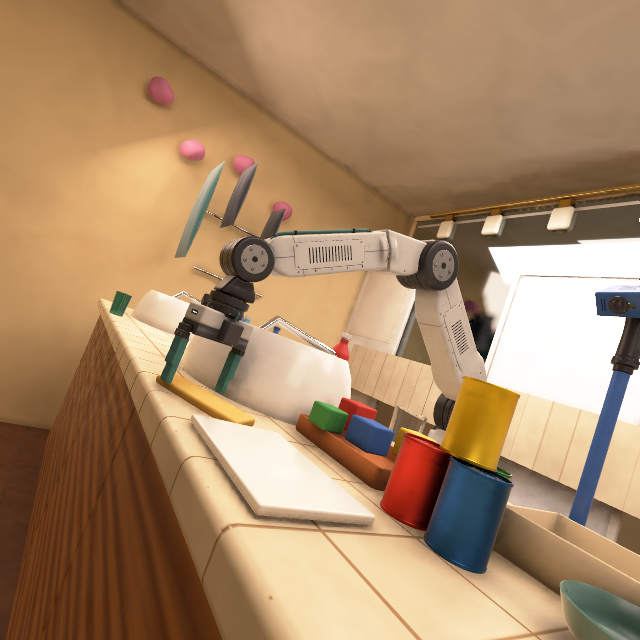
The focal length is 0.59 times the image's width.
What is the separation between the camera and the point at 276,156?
299.7 centimetres

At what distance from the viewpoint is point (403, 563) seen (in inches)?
12.63

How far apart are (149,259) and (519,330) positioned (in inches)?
93.42

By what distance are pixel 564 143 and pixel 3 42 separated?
312.0cm

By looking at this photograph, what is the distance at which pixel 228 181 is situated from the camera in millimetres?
2830

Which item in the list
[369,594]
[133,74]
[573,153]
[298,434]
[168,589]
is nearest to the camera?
[369,594]

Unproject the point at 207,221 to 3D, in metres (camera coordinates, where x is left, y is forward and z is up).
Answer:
(0.807, 2.787, 0.706)

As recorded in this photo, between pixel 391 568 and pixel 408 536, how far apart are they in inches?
3.41

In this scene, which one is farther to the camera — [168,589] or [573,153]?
[573,153]

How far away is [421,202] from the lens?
3425mm

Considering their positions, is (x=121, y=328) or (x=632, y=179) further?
(x=632, y=179)

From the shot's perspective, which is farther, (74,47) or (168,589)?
(74,47)

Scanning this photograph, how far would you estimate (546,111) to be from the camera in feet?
6.510

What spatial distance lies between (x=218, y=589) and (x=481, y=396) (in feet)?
0.992

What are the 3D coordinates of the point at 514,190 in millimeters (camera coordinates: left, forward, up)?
(-1375, 2746, 915)

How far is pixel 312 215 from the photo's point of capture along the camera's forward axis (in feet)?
10.566

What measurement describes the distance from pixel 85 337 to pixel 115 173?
1.058m

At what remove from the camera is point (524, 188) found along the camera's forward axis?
2.681 metres

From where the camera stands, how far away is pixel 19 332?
7.551ft

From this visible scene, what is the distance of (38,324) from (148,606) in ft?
8.164

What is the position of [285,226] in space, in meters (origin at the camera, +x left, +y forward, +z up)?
(0.276, 3.106, 0.748)

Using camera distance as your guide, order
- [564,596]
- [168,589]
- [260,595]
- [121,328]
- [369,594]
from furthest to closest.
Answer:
[121,328], [168,589], [564,596], [369,594], [260,595]

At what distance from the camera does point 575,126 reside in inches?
79.11
